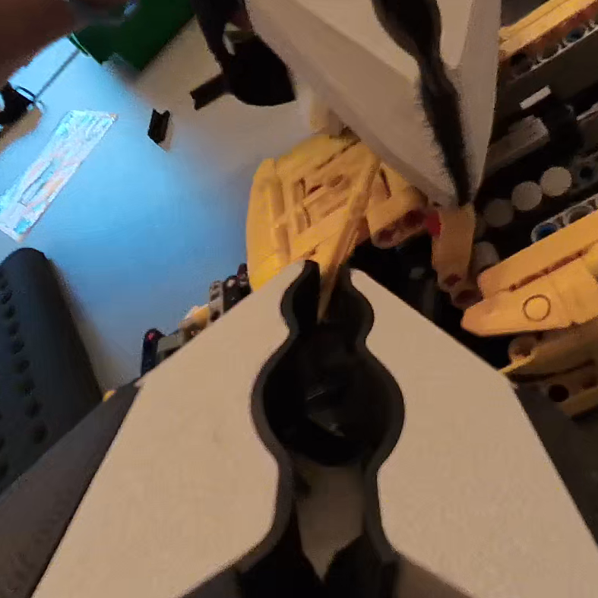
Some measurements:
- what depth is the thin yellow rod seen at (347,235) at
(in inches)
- approx. 6.0 inches
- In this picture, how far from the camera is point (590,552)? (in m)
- approx. 0.067 meters
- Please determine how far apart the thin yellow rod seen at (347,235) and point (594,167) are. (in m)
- approx. 0.065 meters
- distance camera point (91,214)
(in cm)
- approx. 45.5 centimeters
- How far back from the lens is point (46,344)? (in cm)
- approx. 33.8 centimeters
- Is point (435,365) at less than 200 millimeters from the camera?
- yes
